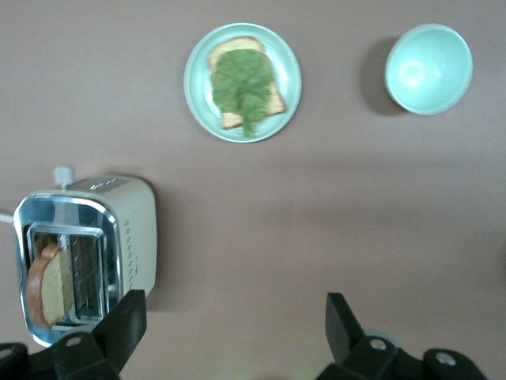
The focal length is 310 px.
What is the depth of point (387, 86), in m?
0.509
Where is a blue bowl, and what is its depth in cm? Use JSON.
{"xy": [429, 62], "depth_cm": 52.7}
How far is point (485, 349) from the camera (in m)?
0.662
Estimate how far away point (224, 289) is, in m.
0.645
